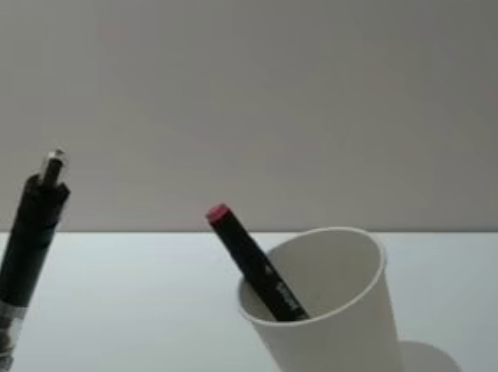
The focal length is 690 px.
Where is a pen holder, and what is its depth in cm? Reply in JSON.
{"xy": [339, 362], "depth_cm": 37.6}
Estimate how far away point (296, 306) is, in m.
0.414
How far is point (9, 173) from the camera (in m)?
0.835
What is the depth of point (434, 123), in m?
0.510
